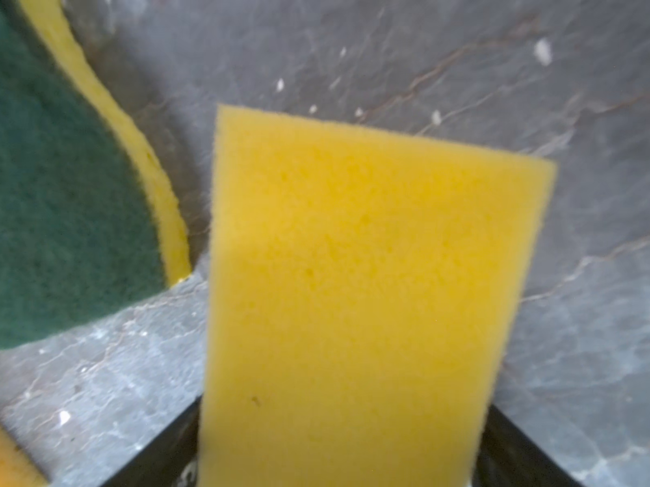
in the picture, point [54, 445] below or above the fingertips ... Below
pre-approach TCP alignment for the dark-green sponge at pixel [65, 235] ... Left 72 millimeters, then up 57 millimeters
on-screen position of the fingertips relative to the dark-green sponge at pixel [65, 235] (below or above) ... Below
